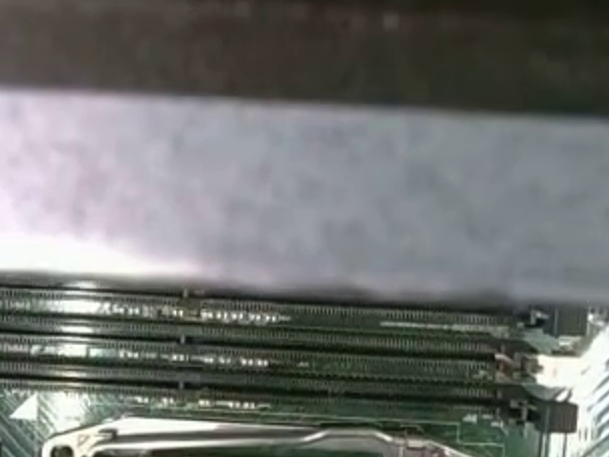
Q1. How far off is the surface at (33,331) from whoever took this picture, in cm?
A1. approx. 17.9 cm

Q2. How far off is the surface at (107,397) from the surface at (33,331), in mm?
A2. approx. 23 mm

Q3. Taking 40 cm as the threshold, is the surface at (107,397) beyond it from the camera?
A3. no

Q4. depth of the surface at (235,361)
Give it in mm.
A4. approx. 179 mm

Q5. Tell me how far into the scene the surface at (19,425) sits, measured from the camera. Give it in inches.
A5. approx. 7.1 in

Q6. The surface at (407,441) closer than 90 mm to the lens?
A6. no

